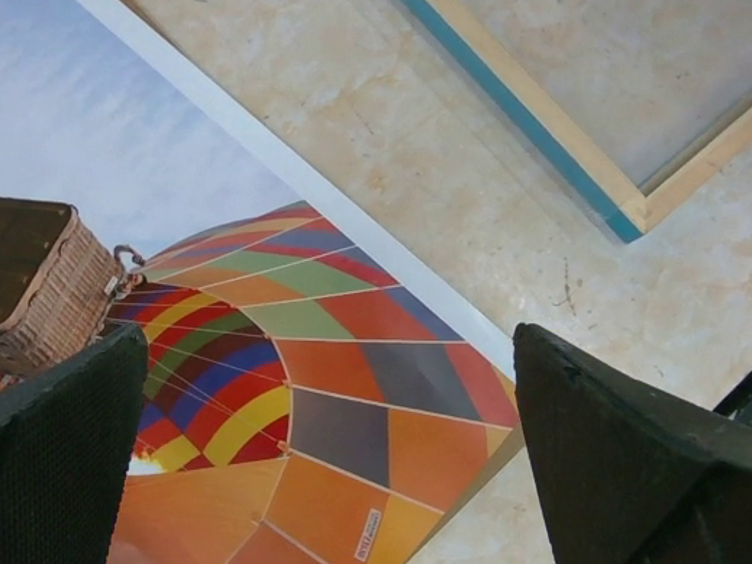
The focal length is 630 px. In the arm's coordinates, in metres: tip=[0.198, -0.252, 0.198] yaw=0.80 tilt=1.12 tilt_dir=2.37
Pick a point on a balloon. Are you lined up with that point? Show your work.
Balloon: pixel (345, 332)
Spot straight below the gripper: (329, 384)
Offset right in the picture ≈ 0.009 m
Offset up in the picture ≈ 0.027 m
Picture right, in the arm's axes = (cos(yaw), sin(yaw)) = (cos(0.80), sin(0.80)) = (0.697, 0.717)
Picture up, in the arm's axes = (-sin(yaw), cos(yaw)) = (-0.717, 0.697)
Move = offset right × picture right + offset up × picture up = 0.009 × (0.697, 0.717) + 0.027 × (-0.717, 0.697) = (-0.013, 0.025) m
Goal = tip + move = (0.198, -0.252) + (-0.013, 0.025) = (0.185, -0.227) m
Length of the move = √((-0.013)² + 0.025²) = 0.028 m
Lined up (within 0.02 m)? 0.028 ≥ 0.02, so no
